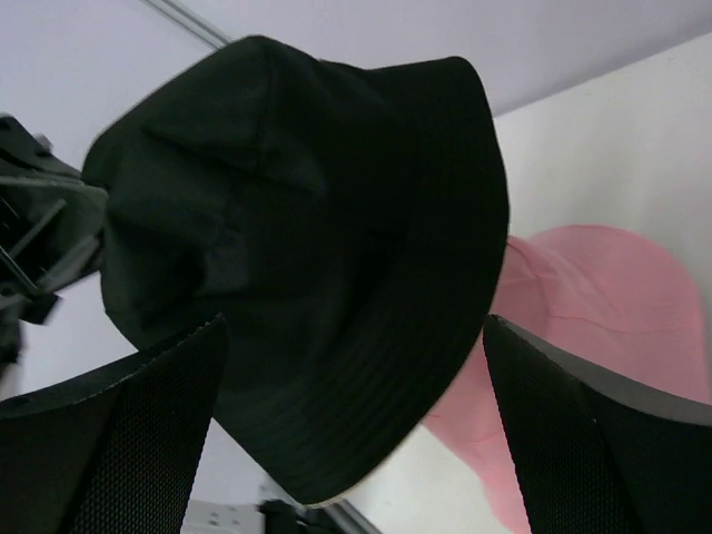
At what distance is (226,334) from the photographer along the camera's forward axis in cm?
14.6

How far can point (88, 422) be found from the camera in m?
0.073

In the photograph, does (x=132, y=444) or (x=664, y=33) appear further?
(x=664, y=33)

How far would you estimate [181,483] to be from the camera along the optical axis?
0.362 feet

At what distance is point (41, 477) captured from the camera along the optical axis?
6.3cm

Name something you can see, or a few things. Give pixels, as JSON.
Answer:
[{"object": "black hat", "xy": [313, 246]}]

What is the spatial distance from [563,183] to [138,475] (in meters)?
0.622

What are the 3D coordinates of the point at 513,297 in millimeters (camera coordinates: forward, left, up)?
(274, -101, -21)

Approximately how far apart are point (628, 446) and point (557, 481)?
0.099 ft

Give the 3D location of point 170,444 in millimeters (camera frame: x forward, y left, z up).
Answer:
(104, 45, -44)

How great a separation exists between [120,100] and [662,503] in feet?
3.082

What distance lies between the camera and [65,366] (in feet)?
2.310

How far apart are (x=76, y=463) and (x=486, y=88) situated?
31.42 inches

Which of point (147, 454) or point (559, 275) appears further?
point (559, 275)

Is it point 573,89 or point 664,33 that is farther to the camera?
point 573,89

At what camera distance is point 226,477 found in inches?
34.41

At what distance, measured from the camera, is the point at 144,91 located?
81.8cm

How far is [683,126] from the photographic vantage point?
1.561 feet
